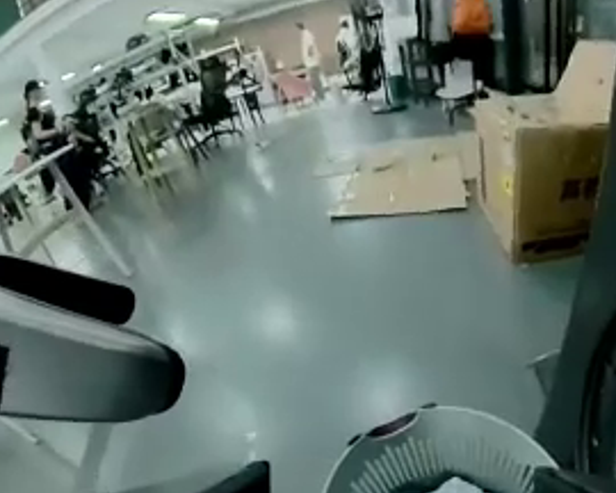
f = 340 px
### Who's farther from the camera here, point [462, 1] or point [521, 112]?
Point [462, 1]

### From where the camera stands, is the basket at [379, 482] or point [281, 165] closer?
The basket at [379, 482]

### Can you tell me whether point [245, 352] or point [430, 466] is closer to the camera?
Point [430, 466]

### What is the depth value of point [160, 366]?
Approximately 9.6 cm

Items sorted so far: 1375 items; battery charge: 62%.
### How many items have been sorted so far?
1375 items

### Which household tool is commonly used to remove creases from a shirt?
A clothes iron

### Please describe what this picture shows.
The picture shows a large indoor workspace with a shiny grey floor, cardboard on the right, people and desks in the background, and a light-coloured basket at the bottom.

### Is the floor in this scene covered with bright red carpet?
No, the floor is smooth, shiny and greyish.

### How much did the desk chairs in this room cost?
The price of the chairs cannot be determined from the photo.

